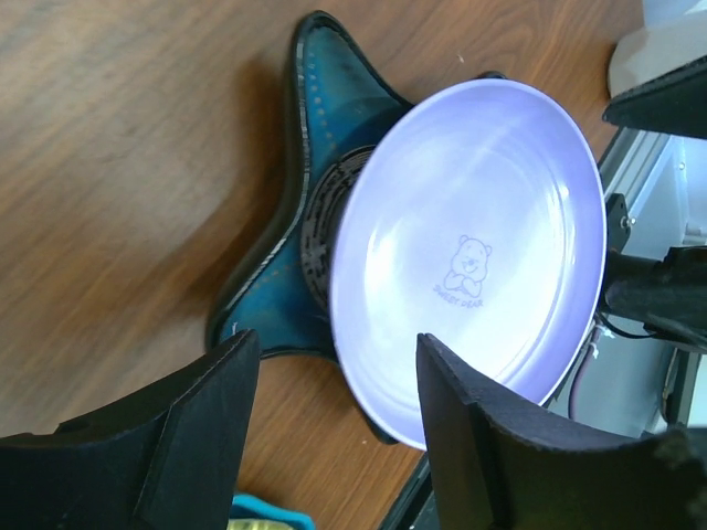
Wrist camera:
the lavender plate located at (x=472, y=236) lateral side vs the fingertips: Right.
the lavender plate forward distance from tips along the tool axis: 9.8 centimetres.
